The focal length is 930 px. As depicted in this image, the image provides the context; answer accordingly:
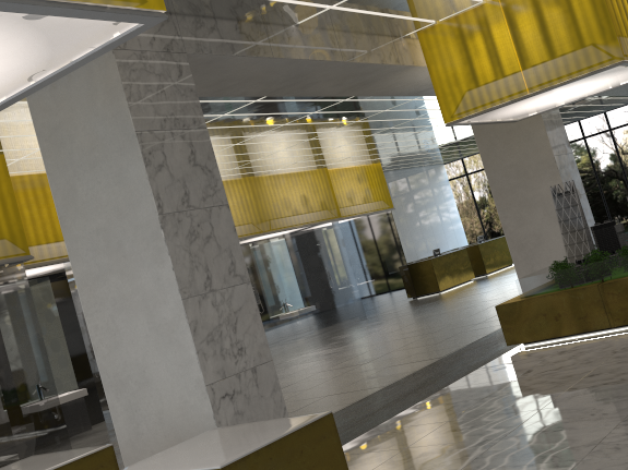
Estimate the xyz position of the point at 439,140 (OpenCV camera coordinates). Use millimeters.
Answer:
(4764, -3704, 37581)

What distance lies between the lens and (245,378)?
1102cm

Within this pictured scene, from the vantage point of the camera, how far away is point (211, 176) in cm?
1148

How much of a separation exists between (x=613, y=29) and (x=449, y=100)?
283 cm

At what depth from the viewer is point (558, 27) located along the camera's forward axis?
1591cm

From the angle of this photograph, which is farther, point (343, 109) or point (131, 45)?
point (343, 109)

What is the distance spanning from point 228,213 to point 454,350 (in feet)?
29.9

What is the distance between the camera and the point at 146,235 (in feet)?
34.8

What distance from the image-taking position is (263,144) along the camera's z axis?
25126mm

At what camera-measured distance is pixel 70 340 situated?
2284 centimetres

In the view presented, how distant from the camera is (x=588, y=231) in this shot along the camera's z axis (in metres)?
18.8

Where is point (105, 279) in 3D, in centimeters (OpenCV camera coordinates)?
(-252, 54, 1103)

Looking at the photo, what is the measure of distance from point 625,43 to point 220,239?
811 cm

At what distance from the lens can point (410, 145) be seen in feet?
119

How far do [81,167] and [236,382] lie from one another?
125 inches

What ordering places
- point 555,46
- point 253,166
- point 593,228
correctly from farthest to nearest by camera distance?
1. point 253,166
2. point 593,228
3. point 555,46

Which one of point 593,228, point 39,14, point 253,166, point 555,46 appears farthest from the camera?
point 253,166

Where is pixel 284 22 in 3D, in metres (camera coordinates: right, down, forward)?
(-0.44, -3.12, 13.75)

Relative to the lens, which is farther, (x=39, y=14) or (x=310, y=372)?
(x=310, y=372)

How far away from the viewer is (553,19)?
15931 mm

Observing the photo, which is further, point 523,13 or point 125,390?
point 523,13

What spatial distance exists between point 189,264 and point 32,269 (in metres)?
10.3

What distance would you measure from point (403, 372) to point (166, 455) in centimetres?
1098
